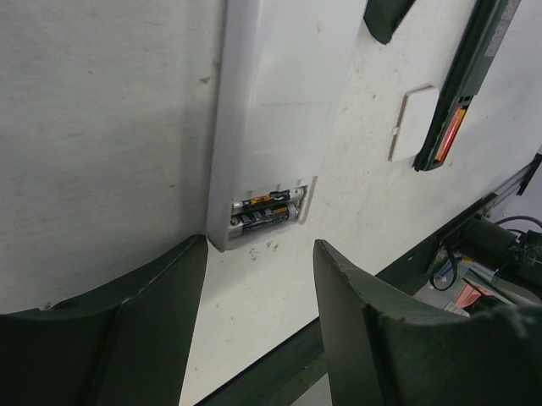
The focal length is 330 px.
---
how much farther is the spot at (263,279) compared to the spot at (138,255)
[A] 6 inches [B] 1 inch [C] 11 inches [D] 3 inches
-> D
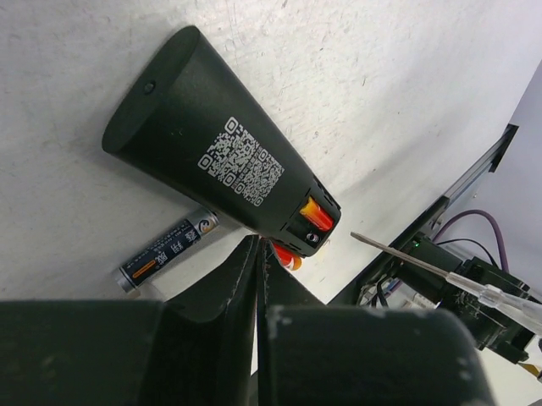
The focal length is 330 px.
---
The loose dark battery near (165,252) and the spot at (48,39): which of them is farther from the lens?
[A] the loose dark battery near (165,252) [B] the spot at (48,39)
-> A
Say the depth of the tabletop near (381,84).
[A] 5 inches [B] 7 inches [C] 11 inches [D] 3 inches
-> B
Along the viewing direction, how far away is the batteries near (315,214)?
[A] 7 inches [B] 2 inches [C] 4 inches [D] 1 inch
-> A
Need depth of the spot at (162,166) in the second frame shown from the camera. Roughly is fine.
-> 4 inches
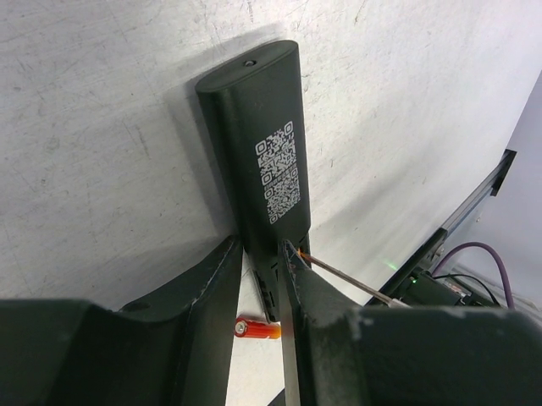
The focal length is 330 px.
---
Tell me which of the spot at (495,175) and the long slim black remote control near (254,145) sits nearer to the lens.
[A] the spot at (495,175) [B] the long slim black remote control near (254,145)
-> B
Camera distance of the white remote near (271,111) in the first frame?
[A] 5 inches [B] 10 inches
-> A
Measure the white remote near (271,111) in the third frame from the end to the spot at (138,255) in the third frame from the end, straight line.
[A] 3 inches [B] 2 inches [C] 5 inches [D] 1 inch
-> A
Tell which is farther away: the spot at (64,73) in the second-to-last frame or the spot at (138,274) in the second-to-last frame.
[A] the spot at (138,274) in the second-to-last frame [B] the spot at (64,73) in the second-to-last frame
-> A
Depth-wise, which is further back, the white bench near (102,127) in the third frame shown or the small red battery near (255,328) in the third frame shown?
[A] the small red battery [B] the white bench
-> A
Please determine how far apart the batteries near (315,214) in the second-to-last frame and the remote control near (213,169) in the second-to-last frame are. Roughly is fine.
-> 3 inches
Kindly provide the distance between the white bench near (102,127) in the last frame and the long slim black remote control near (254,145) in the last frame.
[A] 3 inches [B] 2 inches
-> B
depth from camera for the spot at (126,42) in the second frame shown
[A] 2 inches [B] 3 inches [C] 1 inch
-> B
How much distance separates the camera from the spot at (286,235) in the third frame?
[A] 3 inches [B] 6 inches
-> B
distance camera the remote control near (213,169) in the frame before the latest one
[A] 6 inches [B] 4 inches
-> B
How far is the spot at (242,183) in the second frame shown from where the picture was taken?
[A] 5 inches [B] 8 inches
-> A
